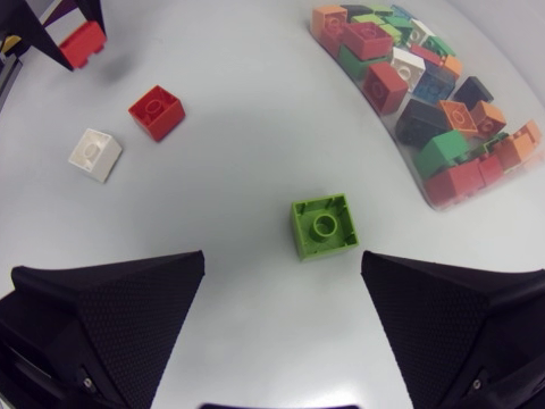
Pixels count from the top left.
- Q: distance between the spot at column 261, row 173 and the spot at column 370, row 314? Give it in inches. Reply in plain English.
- The direct distance between the spot at column 261, row 173 and the spot at column 370, row 314 works out to 4.6 in.
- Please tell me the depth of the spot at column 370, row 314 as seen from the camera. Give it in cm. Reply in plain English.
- The range from the camera to the spot at column 370, row 314 is 14.2 cm.
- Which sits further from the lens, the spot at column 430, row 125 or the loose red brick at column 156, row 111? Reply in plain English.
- Of the loose red brick at column 156, row 111 and the spot at column 430, row 125, the one farther from the camera is the loose red brick at column 156, row 111.
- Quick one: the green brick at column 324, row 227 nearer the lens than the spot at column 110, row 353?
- no
